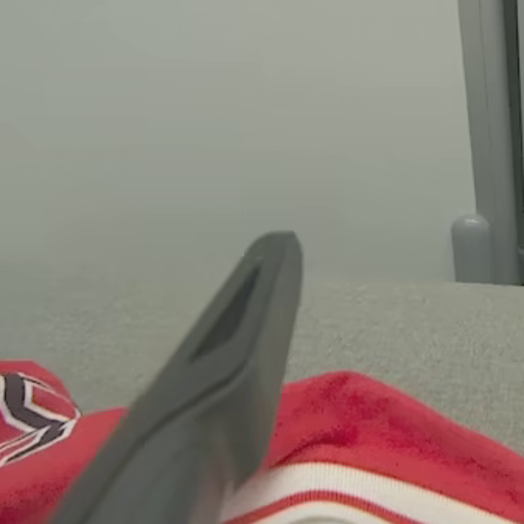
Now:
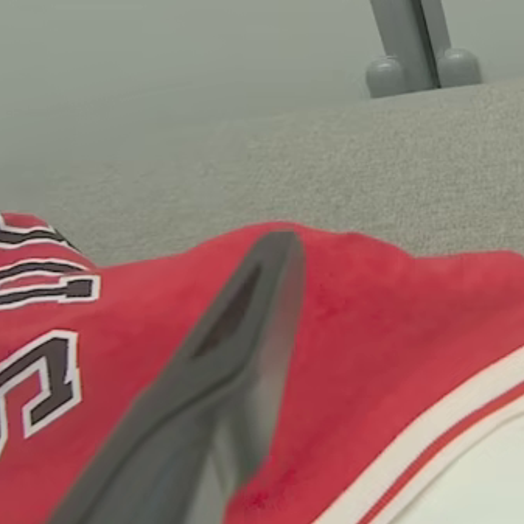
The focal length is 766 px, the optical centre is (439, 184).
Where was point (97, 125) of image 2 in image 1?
[174, 220]
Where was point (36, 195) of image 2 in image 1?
[91, 325]
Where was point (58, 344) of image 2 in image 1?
out of view
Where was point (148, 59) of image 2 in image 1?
[239, 168]
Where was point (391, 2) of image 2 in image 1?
[491, 161]
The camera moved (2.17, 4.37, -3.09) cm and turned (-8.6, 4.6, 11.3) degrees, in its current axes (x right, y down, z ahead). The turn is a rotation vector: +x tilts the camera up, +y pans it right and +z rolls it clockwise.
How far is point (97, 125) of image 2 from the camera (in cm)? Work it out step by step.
Same point in image 1: (174, 220)
Lens distortion: small
Without the rotation = (174, 220) rotated by (8.6, -4.6, -11.3) degrees = (105, 164)
Disparity in y = 164 - 125 = 39 px
Pixels from centre = 164 - 184 = -20 px
Depth = (focal length × move down - pixels from centre × move ahead) / disparity = (766 × 4.37 - (-20) × (-3.09)) / 39 = (3347.42 - 61.8) / 39 = 3285.62 / 39 = 84.2 cm
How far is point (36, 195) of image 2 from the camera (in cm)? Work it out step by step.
Same point in image 1: (91, 325)
Lens distortion: small
Without the rotation = (91, 325) rotated by (8.6, -4.6, -11.3) degrees = (48, 284)
Disparity in y = 284 - 195 = 89 px
Pixels from centre = 284 - 184 = 100 px
Depth = (focal length × move down - pixels from centre × move ahead) / disparity = (766 × 4.37 - 100 × (-3.09)) / 89 = (3347.42 - (-309)) / 89 = 3656.42 / 89 = 41.1 cm
